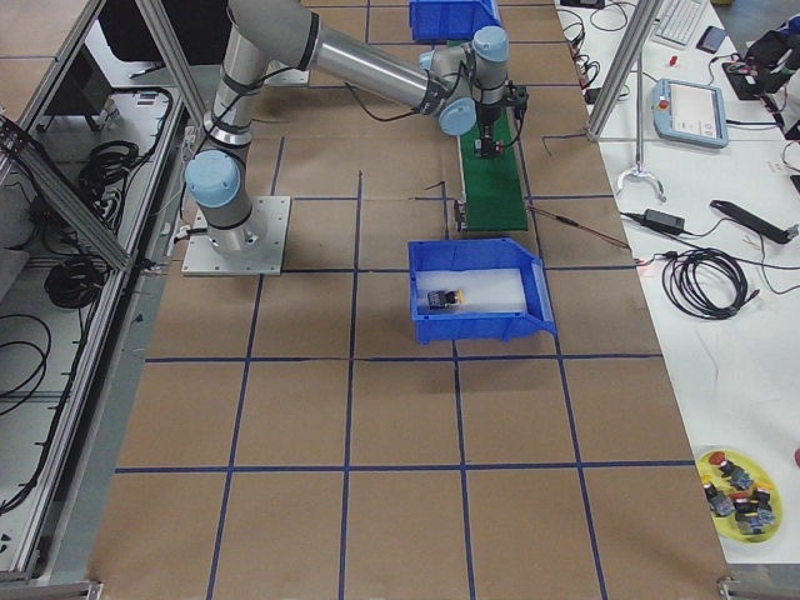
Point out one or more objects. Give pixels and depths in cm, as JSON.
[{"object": "yellow push button", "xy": [436, 299], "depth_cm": 107.3}, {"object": "yellow plate of buttons", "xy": [744, 491], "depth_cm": 95.9}, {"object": "aluminium frame post", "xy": [641, 24], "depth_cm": 109.7}, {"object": "teach pendant", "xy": [683, 111], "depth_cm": 152.7}, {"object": "green conveyor belt", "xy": [493, 186], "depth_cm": 123.3}, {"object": "red black wire pair", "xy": [556, 216], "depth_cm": 126.0}]
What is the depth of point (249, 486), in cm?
92.9
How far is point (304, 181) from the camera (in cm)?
133.4
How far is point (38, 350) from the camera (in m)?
1.78
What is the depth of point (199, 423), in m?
0.99
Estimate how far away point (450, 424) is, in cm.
98.5
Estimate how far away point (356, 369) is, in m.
1.05
